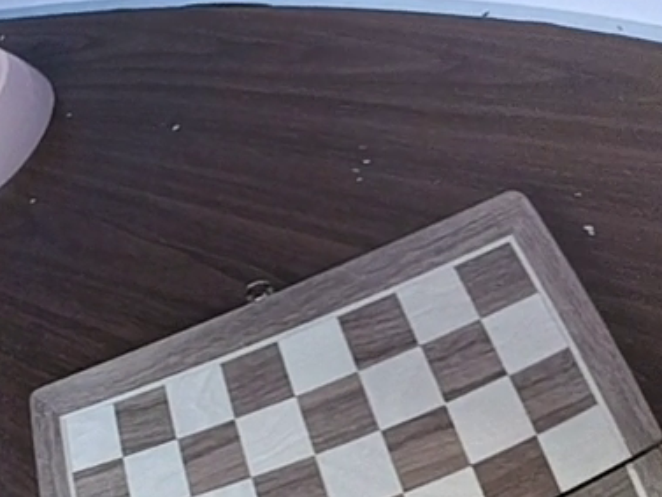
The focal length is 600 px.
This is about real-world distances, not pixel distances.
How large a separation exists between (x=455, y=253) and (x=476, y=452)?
0.315ft

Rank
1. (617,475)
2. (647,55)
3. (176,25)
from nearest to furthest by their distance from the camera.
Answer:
(617,475) < (647,55) < (176,25)

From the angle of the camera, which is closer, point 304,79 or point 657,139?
point 657,139

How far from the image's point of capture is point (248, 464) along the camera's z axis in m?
0.256

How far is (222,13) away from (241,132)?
14.3 centimetres

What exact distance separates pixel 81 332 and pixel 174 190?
0.110 m

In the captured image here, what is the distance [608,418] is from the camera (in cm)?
23.2

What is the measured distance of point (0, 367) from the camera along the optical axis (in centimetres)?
33.8

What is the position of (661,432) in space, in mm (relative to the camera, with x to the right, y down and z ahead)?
(144, 78, 223)

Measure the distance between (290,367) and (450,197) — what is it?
0.436ft

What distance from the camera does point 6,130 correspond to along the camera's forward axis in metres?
0.411

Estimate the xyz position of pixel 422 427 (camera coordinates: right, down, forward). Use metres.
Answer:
(0.041, 0.077, 0.249)

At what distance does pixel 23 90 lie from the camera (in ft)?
1.394

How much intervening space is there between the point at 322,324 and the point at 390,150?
0.415 ft

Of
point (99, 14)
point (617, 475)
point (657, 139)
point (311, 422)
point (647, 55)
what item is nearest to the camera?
point (617, 475)

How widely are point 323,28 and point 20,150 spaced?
0.257m

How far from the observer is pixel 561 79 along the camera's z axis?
14.04 inches

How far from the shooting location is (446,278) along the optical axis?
0.282 metres

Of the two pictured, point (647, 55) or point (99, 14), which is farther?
point (99, 14)

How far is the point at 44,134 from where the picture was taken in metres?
0.441

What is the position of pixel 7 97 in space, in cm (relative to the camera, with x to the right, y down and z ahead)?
(-25.2, -12.0, 41.0)

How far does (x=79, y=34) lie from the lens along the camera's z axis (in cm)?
50.5

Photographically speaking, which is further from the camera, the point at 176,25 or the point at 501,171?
the point at 176,25
